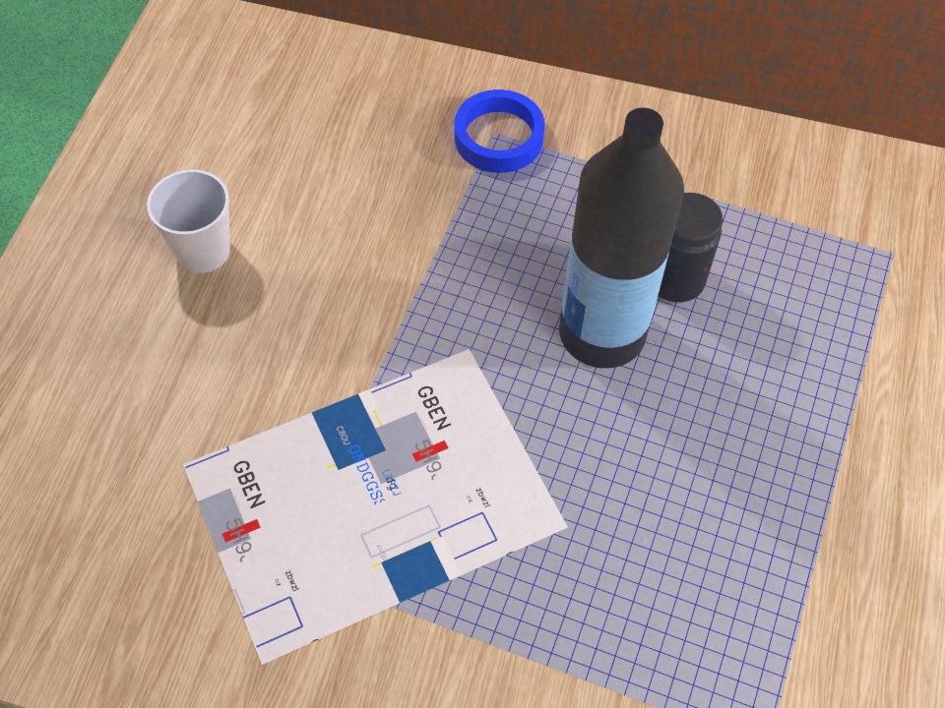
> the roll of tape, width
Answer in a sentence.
It's about 0.10 meters across.
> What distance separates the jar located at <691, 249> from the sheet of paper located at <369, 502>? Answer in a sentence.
I'd say 0.39 meters.
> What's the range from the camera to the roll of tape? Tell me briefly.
Close to 1.31 meters.
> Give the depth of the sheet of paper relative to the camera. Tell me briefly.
Around 1.13 meters.
